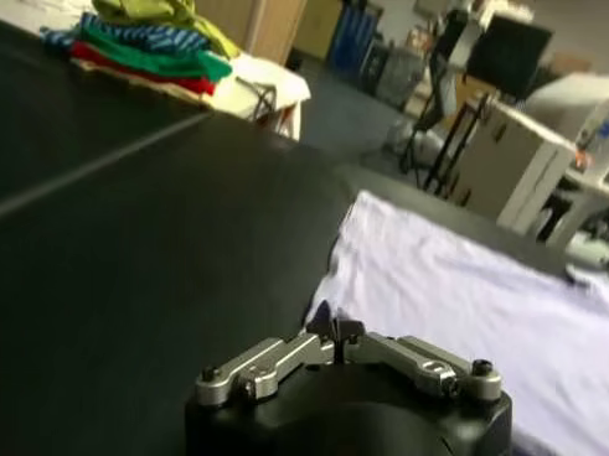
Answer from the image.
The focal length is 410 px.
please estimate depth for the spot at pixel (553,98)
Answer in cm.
It's about 249.7 cm away.
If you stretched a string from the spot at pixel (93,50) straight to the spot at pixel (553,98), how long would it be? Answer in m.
approx 2.714 m
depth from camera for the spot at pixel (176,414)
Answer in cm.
The depth is 21.8 cm.
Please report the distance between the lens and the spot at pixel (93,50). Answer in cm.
Roughly 63.7 cm from the viewpoint.
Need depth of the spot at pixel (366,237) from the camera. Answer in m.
It's 0.462 m away.
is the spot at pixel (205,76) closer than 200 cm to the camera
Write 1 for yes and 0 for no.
1
